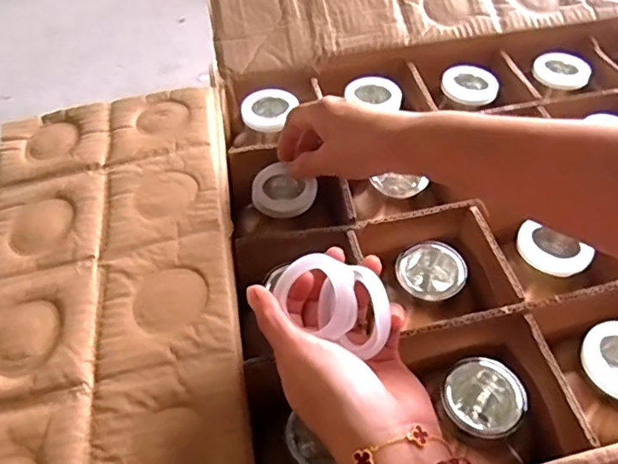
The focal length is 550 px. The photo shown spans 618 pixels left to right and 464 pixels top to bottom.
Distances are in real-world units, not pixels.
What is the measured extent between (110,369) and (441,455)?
0.207 meters

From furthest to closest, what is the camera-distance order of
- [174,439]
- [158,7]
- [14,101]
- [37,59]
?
[158,7], [37,59], [14,101], [174,439]

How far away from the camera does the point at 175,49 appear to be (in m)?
1.487

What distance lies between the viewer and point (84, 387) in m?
0.342

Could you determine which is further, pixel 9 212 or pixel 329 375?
pixel 9 212

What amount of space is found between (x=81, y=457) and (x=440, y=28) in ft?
1.643

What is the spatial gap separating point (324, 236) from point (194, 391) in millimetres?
158

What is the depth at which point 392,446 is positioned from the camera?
263mm

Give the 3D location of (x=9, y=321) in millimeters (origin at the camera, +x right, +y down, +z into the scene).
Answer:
(-203, 61, 375)

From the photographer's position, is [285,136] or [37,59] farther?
[37,59]

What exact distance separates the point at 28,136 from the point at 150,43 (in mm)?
1102

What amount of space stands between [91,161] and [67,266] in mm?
115

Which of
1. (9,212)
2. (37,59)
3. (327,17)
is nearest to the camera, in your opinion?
(9,212)

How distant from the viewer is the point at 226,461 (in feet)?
0.992

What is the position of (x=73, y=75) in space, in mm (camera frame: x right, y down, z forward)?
(-579, -385, 1357)

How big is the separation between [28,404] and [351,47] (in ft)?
1.391

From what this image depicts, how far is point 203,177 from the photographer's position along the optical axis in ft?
1.482

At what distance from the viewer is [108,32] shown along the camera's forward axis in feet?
5.036

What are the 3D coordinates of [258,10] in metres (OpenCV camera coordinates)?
(-0.053, -0.229, 0.568)

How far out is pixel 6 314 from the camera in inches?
14.95

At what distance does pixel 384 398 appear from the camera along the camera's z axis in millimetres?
276

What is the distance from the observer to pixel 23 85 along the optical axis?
52.47 inches
